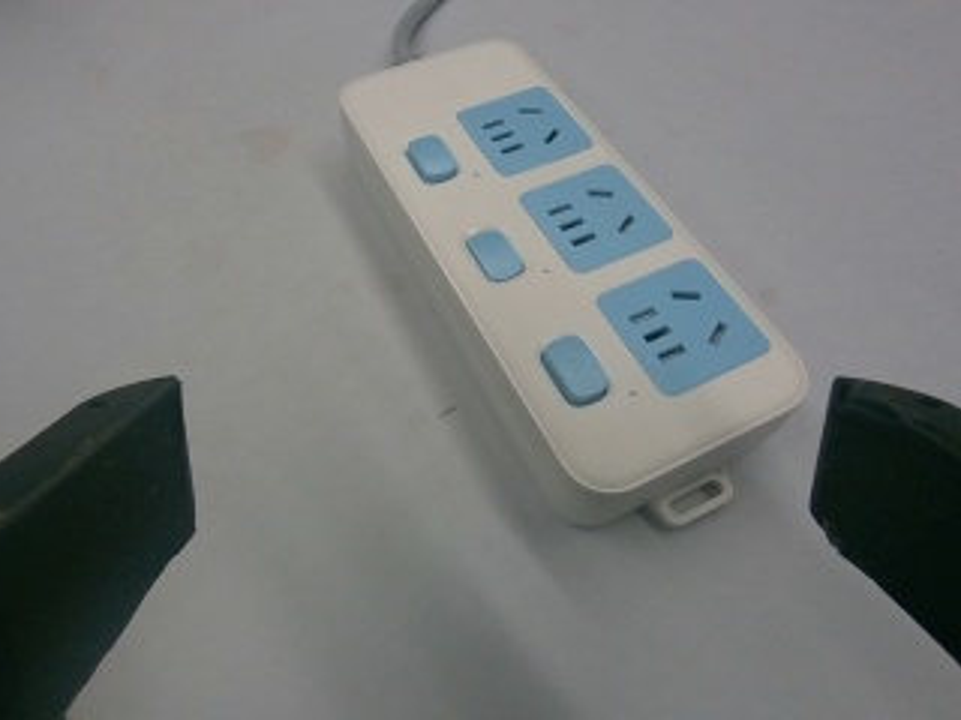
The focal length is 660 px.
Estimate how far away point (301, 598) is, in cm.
16.2
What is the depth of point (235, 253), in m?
0.220
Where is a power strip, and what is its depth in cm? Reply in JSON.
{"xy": [641, 376], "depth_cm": 16.1}
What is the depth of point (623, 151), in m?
0.244
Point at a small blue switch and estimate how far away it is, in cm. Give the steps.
Position in the image: (569, 364)
Edge pixels: (557, 342), (595, 400)
Apparent size = √((595 − 557)² + (400 − 342)²) = 69 px
Actual size ≈ 1.7 cm
Depth = focal length × actual size ÷ apparent size = 660 × 1.7 ÷ 69 = 16.3 cm
